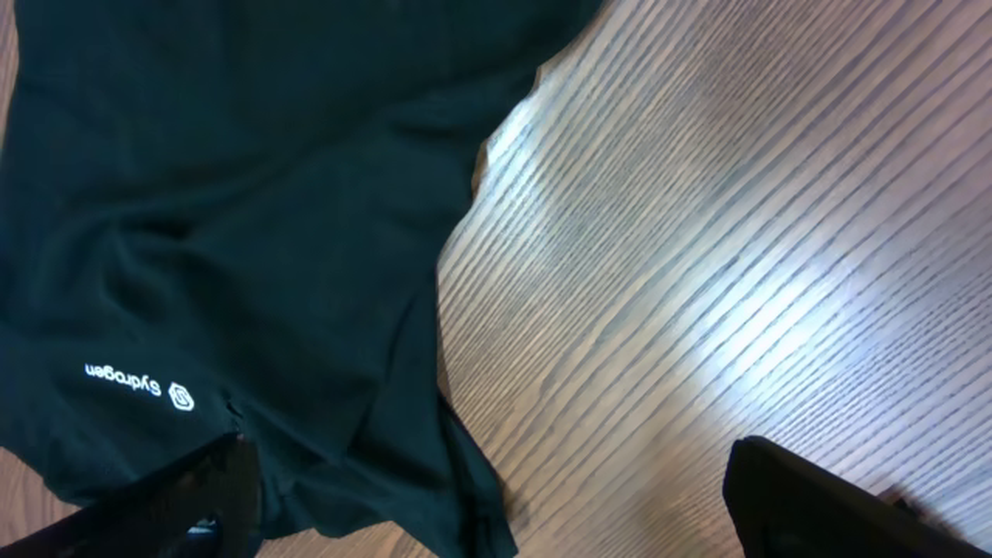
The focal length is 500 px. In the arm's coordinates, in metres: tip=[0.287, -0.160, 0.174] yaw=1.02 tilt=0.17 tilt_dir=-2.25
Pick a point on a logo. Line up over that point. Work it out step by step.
Logo: pixel (141, 385)
Where the gripper would land: (553, 206)
Gap right in the picture ≈ -0.292 m
Gap up in the picture ≈ -0.148 m
Picture right, in the arm's axes = (cos(yaw), sin(yaw)) = (cos(1.02), sin(1.02)) = (0.523, 0.852)
Picture up, in the arm's axes = (-sin(yaw), cos(yaw)) = (-0.852, 0.523)
Move = gap right × picture right + gap up × picture up = -0.292 × (0.523, 0.852) + (-0.148) × (-0.852, 0.523) = (-0.027, -0.326) m
Target = tip + move = (0.287, -0.160) + (-0.027, -0.326) = (0.260, -0.486) m
Length of the move = √((-0.027)² + (-0.326)²) = 0.327 m
Lined up already (within 0.02 m)? 0.327 ≥ 0.02, so no
